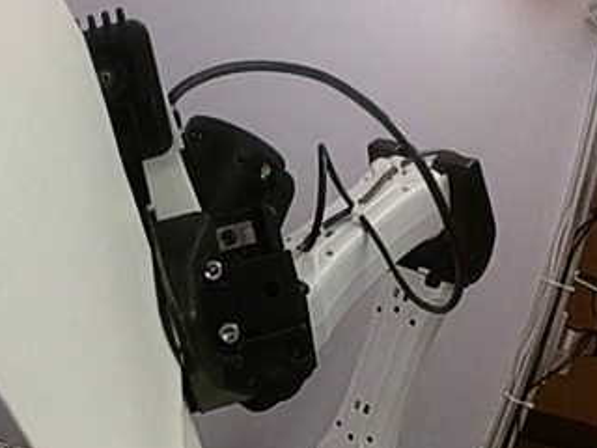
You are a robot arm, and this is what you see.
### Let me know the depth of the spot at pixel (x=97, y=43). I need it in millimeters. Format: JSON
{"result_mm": 207}

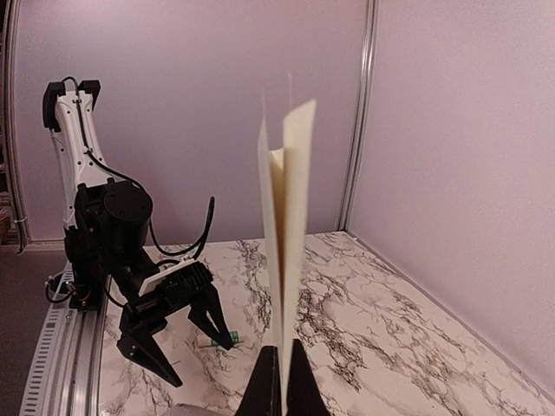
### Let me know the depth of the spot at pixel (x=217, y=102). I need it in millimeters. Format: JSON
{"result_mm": 755}

